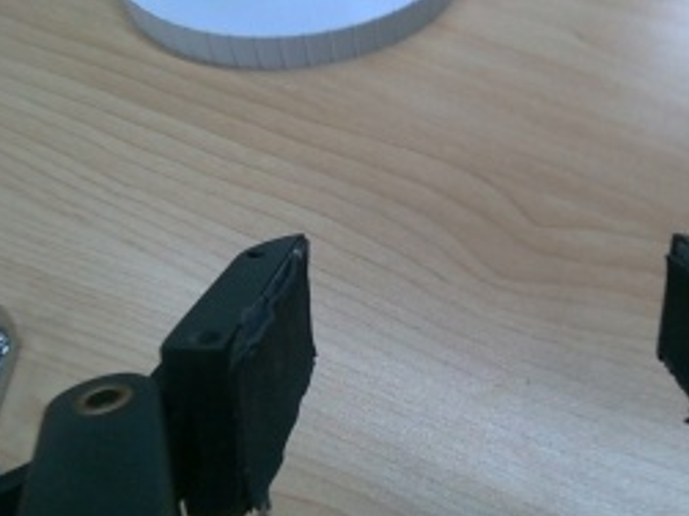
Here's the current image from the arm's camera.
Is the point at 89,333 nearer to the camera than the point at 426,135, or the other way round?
The closer one is the point at 89,333.
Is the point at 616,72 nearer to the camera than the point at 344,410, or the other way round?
The closer one is the point at 344,410.
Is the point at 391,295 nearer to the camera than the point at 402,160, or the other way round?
The closer one is the point at 391,295.
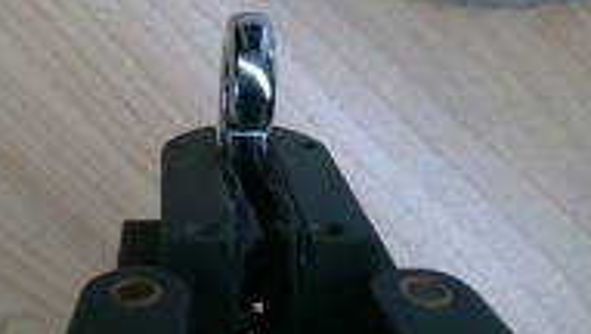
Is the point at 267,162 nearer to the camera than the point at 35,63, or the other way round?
The closer one is the point at 267,162.
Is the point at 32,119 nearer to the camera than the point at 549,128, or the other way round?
The closer one is the point at 32,119.
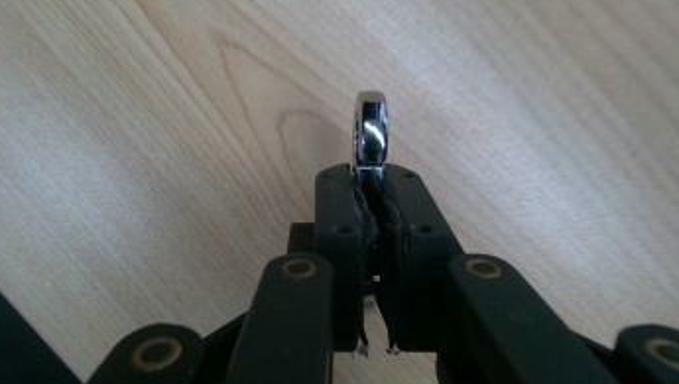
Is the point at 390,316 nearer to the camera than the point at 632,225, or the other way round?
The closer one is the point at 390,316.
